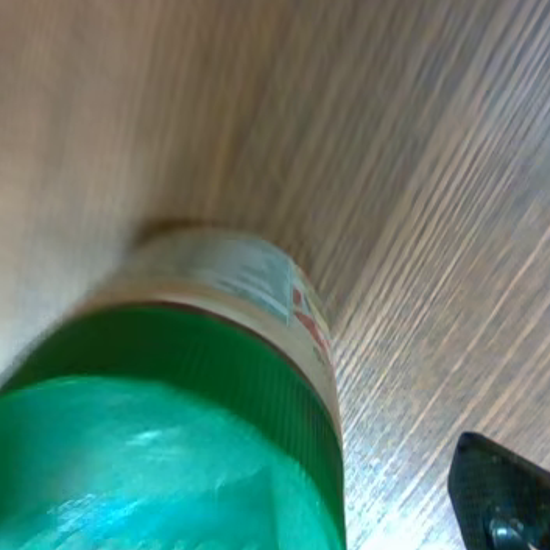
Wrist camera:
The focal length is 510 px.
Prompt: To aim at the round container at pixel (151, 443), where should the TCP go, across and up or down (cm)? Answer in a sentence.
Response: Move 0.7 cm left and 2.3 cm up.

Prompt: From the camera, how far is the round container (cm)? Tell me briefly.
Response: Estimated at 6.6 cm.

